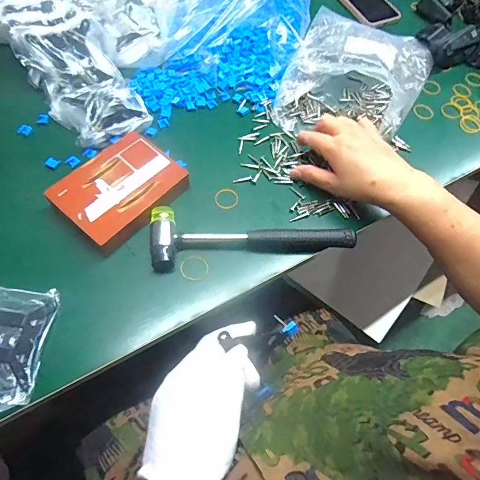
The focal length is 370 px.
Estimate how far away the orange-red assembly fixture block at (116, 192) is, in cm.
45.0
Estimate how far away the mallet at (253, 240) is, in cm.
44.3
